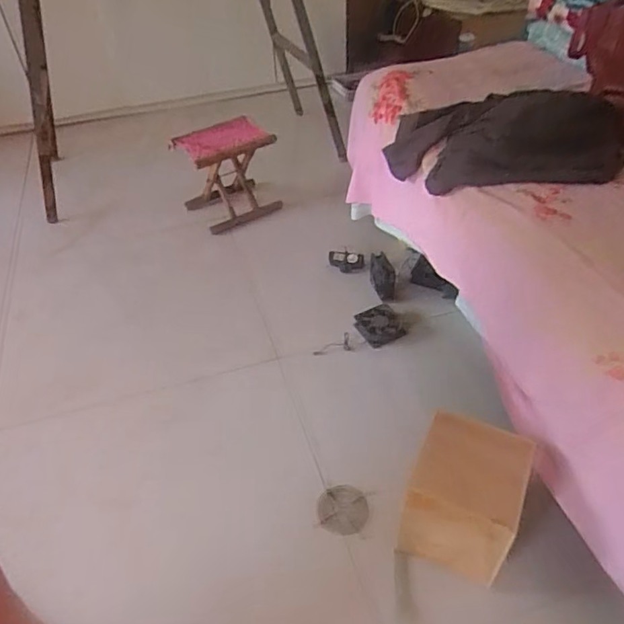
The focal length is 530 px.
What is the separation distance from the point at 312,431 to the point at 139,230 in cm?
113.6

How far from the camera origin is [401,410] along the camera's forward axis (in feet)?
4.29

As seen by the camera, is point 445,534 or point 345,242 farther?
point 345,242

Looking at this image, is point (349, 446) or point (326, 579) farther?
point (349, 446)

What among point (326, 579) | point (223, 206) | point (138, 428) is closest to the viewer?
point (326, 579)

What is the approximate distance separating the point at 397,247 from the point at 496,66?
0.59 metres

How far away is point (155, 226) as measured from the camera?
2.02 m

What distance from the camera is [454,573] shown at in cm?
104.5

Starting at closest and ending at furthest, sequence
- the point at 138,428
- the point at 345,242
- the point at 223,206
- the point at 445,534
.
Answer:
1. the point at 445,534
2. the point at 138,428
3. the point at 345,242
4. the point at 223,206

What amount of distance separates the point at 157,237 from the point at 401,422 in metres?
1.19

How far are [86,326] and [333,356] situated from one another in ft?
2.74

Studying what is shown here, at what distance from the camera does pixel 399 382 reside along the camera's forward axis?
1.36 metres

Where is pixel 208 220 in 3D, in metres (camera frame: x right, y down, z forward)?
(-0.382, -0.337, 1.950)

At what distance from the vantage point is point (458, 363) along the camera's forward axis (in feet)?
4.46

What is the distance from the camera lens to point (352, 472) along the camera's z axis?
1213 millimetres

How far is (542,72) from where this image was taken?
1.41 meters

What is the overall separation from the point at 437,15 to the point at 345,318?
5.136 ft

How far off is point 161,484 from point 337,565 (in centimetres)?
46.2

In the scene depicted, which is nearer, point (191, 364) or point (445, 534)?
point (445, 534)

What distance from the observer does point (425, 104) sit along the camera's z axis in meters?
1.35

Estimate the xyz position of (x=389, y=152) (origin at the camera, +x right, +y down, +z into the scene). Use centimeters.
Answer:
(19.6, -40.1, 133.0)

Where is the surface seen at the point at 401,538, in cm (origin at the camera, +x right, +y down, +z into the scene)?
(17.9, 45.4, 105.5)

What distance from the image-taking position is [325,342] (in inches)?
58.47
